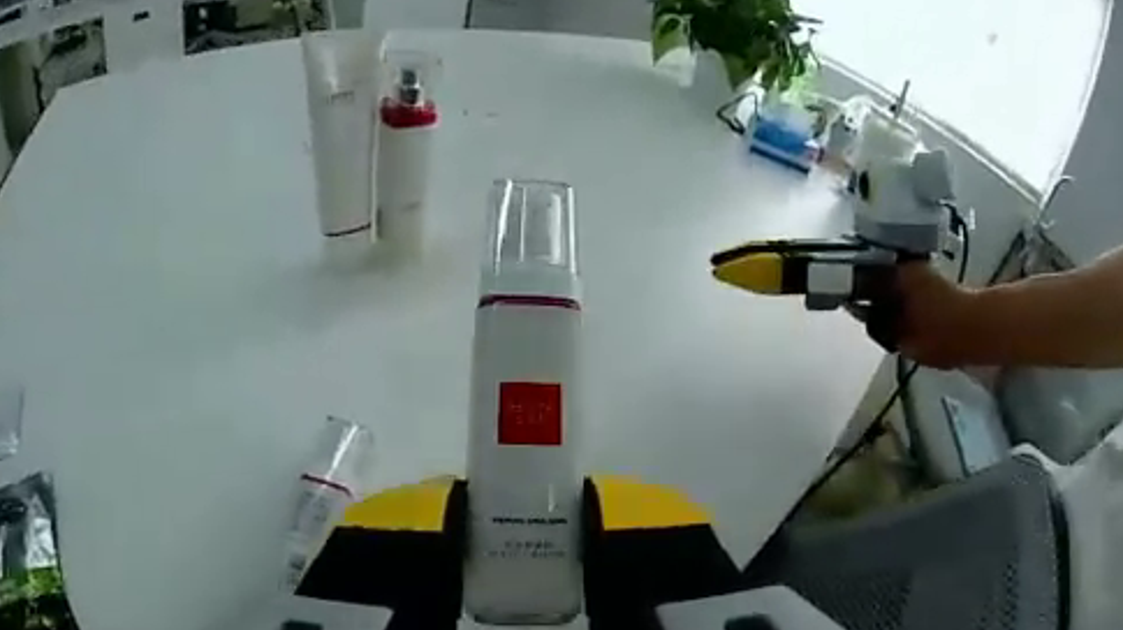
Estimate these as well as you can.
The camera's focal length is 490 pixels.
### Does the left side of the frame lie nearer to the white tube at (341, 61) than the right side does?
yes

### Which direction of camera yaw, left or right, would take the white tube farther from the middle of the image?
right

